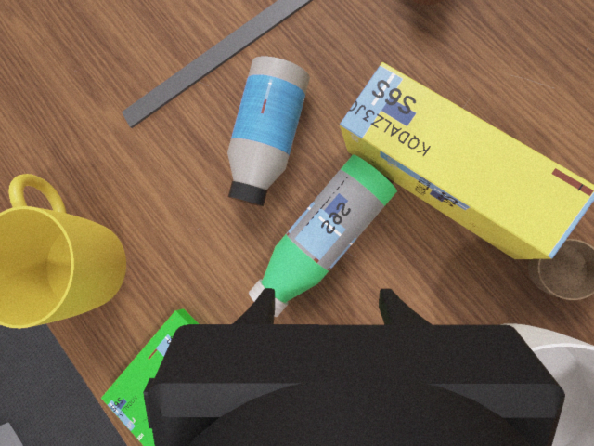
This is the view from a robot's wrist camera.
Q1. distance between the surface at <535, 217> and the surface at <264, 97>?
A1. ~20.5 centimeters

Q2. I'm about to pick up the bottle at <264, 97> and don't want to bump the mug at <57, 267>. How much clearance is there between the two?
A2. ~11.2 centimeters

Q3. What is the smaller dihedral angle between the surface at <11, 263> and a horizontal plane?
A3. ~86°

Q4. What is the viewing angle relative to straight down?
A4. ~12°

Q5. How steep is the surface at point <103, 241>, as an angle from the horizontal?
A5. ~85°

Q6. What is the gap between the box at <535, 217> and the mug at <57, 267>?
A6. ~21.4 centimeters

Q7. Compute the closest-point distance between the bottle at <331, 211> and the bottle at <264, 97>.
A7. ~2.9 centimeters

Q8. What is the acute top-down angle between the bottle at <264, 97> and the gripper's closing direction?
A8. ~75°

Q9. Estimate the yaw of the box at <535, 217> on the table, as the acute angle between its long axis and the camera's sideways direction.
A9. ~35°

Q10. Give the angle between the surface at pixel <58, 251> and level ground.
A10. ~0°

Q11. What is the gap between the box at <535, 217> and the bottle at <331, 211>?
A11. ~0.4 centimeters

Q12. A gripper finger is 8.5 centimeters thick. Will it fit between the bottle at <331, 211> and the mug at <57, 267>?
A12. yep

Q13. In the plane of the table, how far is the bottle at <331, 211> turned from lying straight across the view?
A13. ~49°

